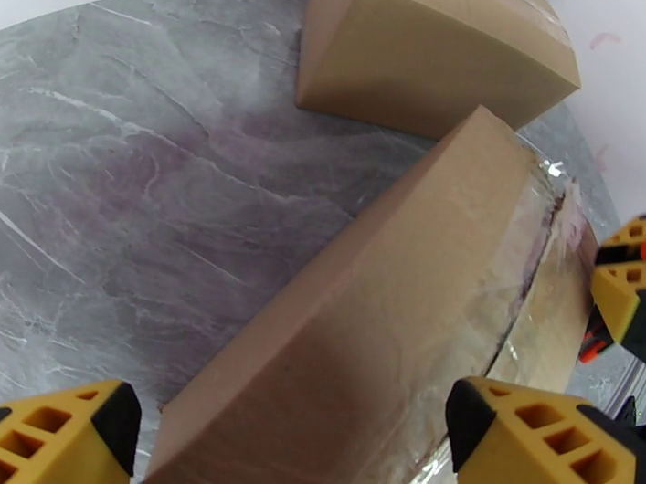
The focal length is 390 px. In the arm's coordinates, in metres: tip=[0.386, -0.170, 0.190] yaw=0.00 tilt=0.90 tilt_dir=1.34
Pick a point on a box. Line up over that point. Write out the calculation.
Box: at (420, 34)
Going straight down, the gripper lands at: (291, 397)
Gap right in the picture ≈ 0.103 m
Gap up in the picture ≈ 0.219 m
Picture right, in the arm's axes = (cos(yaw), sin(yaw)) = (cos(0.00), sin(0.00)) = (1.000, 0.000)
Picture up, in the arm's axes = (-sin(yaw), cos(yaw)) = (0.000, 1.000)
Move = gap right × picture right + gap up × picture up = 0.103 × (1.000, 0.000) + 0.219 × (0.000, 1.000) = (0.103, 0.219) m
Target = tip + move = (0.386, -0.170) + (0.103, 0.219) = (0.489, 0.049) m
Distance to move = √(0.103² + 0.219²) = 0.242 m
Already lined up (within 0.02 m)? 0.242 ≥ 0.02, so no
